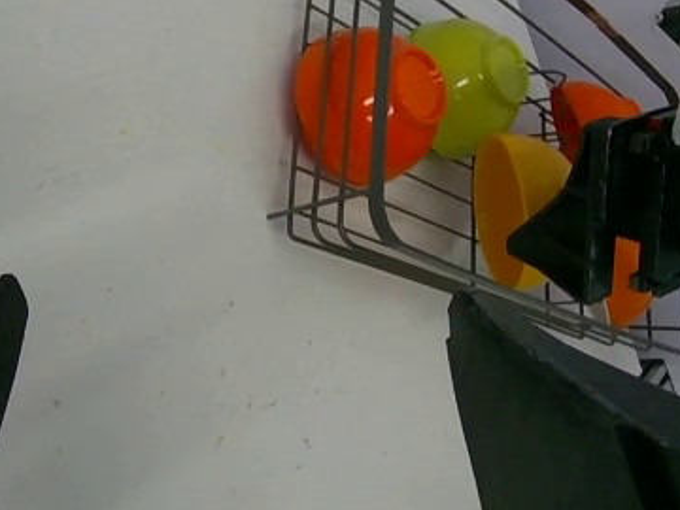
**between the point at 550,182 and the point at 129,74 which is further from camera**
the point at 550,182

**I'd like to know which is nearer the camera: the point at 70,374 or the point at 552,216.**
the point at 70,374

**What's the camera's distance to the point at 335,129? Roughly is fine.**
47 cm

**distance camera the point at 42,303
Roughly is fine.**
36 cm

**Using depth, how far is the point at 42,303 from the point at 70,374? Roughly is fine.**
4 cm

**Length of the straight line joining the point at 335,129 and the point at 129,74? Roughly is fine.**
13 cm

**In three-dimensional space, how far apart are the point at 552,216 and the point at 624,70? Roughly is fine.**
39 cm

